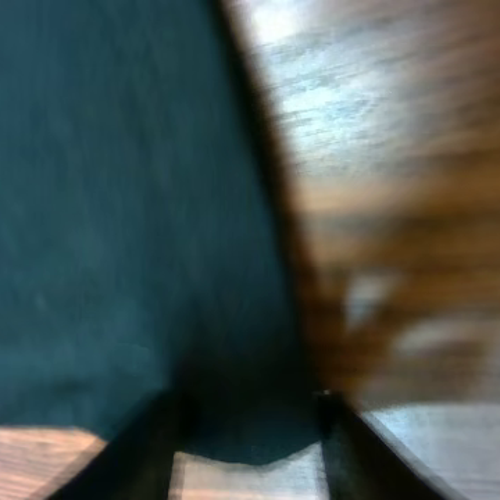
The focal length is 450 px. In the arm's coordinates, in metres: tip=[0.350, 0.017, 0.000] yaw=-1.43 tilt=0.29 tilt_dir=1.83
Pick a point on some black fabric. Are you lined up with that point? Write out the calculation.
Black fabric: at (46, 277)
Where the gripper would land: (253, 395)
Gap right in the image ≈ -0.051 m
Gap up in the image ≈ 0.020 m
Image right, in the arm's axes = (cos(yaw), sin(yaw)) = (cos(-1.43), sin(-1.43)) = (0.140, -0.990)
Image up, in the arm's axes = (-sin(yaw), cos(yaw)) = (0.990, 0.140)
Move = gap right × image right + gap up × image up = -0.051 × (0.140, -0.990) + 0.020 × (0.990, 0.140) = (0.013, 0.053) m
Goal = tip + move = (0.350, 0.017) + (0.013, 0.053) = (0.363, 0.070) m
Distance to move = √(0.013² + 0.053²) = 0.055 m
Lined up (within 0.02 m)? 0.055 ≥ 0.02, so no
